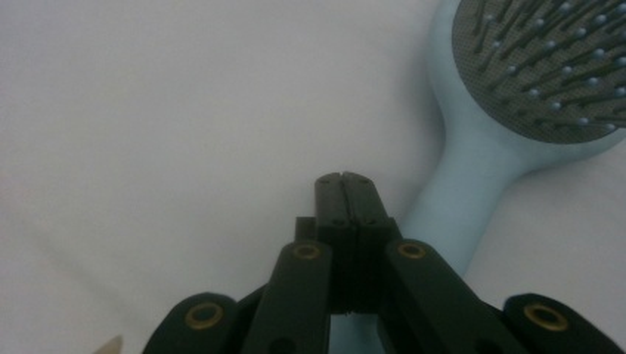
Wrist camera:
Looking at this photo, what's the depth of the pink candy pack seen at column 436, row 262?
I don't see the pink candy pack anywhere in the frame.
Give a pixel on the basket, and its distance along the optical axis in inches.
I'd need a view that shows the basket, and this one doesn't.
